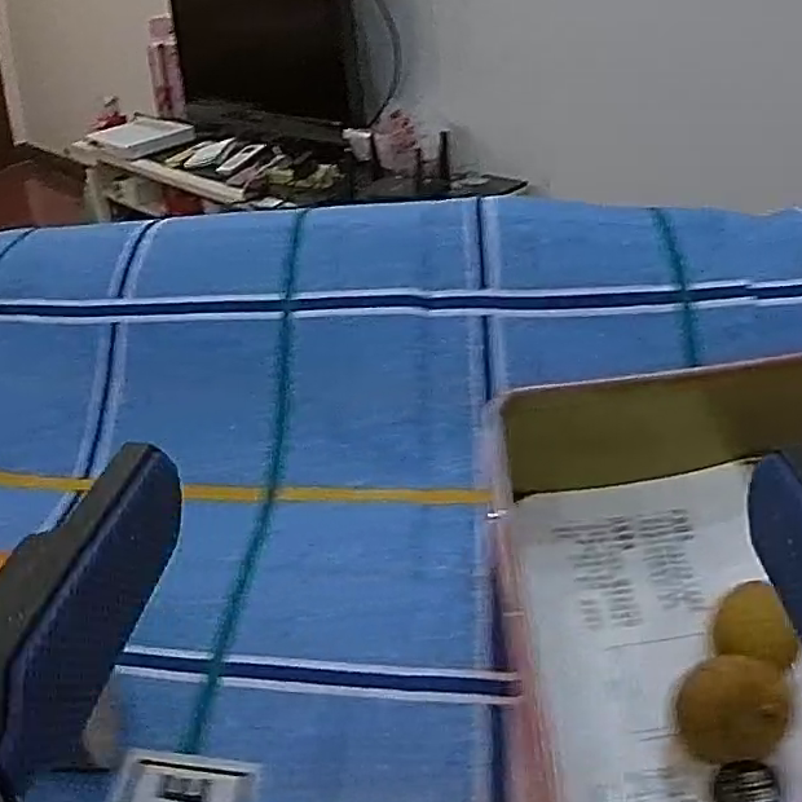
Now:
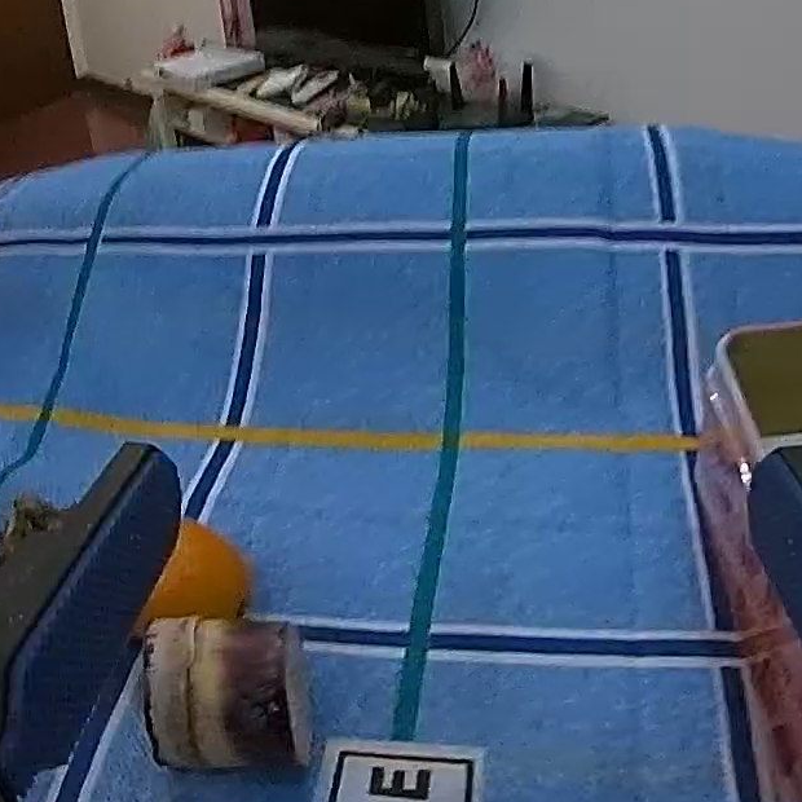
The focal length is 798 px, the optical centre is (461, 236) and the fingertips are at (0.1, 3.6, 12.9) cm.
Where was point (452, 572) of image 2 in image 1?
[253, 610]
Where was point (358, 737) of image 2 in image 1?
[155, 749]
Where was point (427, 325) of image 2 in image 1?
[258, 387]
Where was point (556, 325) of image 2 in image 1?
[372, 387]
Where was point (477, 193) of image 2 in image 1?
[306, 265]
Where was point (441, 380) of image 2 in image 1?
[267, 439]
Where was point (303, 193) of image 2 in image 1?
[157, 266]
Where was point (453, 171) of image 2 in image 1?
[288, 245]
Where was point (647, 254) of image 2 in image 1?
[460, 319]
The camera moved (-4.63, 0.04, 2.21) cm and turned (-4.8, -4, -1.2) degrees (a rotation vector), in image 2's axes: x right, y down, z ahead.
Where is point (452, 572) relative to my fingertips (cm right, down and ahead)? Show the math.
Match in image 1: (253, 610)
Lens distortion: too large to triangulate
Depth ≈ 20.4 cm
Right of the camera ≈ -0.3 cm
Down from the camera ≈ 9.2 cm
From the fingertips = (right, down, depth) - fingertips = (-0.3, 9.2, 20.4) - (0.1, 3.6, 12.9) = (-0.4, 5.6, 7.5) cm
Between the fingers? no
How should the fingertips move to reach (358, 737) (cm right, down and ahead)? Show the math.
Match in image 1: (155, 749)
Lens distortion: too large to triangulate
Depth ≈ 15.7 cm
Right of the camera ≈ -2.4 cm
Down from the camera ≈ 11.6 cm
From the fingertips = (right, down, depth) - fingertips = (-2.4, 11.6, 15.7) - (0.1, 3.6, 12.9) = (-2.5, 8.0, 2.8) cm
Between the fingers? no
